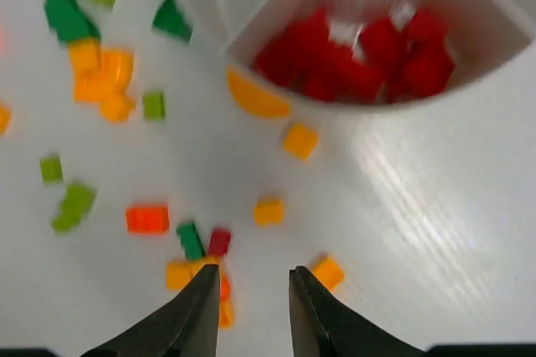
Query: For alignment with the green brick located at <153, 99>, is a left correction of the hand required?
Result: yes
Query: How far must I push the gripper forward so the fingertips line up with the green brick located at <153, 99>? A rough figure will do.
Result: 13 cm
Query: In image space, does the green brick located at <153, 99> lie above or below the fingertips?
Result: above
